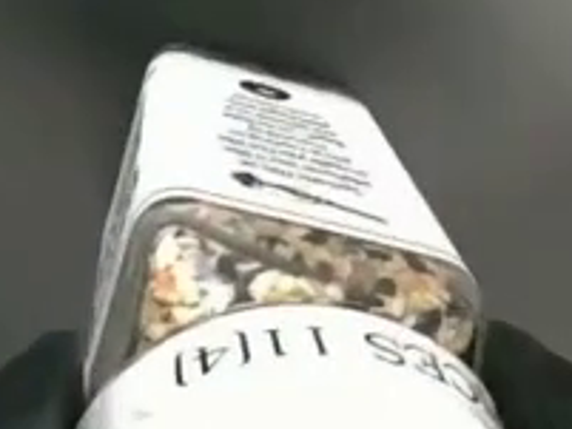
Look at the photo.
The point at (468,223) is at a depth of 7.9 inches.
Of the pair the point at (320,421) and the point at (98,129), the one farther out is the point at (98,129).
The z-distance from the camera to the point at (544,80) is 7.4 inches.
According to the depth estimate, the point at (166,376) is 3.4 inches from the camera.
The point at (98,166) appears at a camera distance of 7.5 inches.
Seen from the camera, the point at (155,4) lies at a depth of 7.0 inches.
